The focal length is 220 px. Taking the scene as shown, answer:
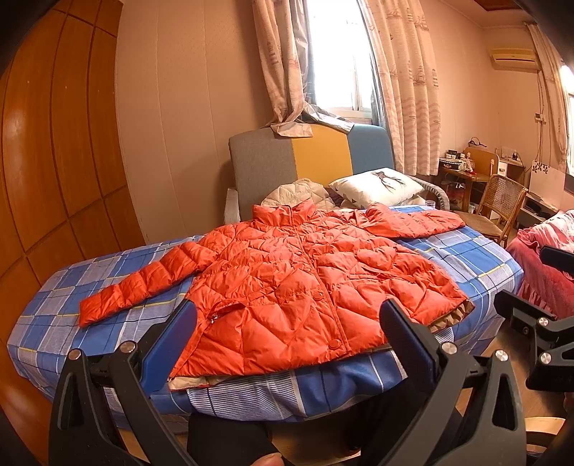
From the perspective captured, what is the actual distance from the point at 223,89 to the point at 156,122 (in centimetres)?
54.9

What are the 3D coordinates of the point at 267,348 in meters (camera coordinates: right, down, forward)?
(-0.024, 0.143, 0.264)

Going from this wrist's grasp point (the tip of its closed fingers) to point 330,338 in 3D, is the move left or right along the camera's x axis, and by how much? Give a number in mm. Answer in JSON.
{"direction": "right", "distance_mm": 60}

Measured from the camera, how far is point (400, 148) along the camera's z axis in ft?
4.676

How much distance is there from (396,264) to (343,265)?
116 millimetres

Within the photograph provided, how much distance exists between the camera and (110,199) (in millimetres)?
1135

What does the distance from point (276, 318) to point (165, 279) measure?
296 millimetres

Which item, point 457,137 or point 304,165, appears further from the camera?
point 457,137

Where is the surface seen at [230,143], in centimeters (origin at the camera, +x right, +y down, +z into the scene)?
(-33.9, -58.8, 122.9)

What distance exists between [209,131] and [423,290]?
1568mm

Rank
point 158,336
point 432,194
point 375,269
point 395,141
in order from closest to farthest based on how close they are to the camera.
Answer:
1. point 158,336
2. point 375,269
3. point 432,194
4. point 395,141

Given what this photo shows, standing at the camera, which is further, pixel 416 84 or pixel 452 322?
pixel 416 84

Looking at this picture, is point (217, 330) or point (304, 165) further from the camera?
point (304, 165)

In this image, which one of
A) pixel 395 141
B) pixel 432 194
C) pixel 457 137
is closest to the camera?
pixel 432 194

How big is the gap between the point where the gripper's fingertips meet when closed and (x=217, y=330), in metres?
0.223

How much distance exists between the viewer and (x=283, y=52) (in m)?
1.016

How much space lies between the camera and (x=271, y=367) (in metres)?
0.245

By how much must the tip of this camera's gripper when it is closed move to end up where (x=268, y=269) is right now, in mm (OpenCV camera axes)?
(-35, 26, 315)

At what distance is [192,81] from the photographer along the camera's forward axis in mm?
1169

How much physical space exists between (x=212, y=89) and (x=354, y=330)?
64.58 inches

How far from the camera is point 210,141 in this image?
55.41 inches

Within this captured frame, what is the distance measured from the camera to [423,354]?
63 millimetres

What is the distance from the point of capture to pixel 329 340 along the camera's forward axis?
27.2 centimetres

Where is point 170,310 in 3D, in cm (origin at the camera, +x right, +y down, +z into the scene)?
(-23.7, 14.5, 39.1)

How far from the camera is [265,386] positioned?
25.8 cm

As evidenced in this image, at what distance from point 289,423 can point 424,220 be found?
26.70 inches

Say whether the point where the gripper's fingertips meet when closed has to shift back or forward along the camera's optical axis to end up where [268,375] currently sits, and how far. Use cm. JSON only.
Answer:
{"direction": "forward", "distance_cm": 13.9}
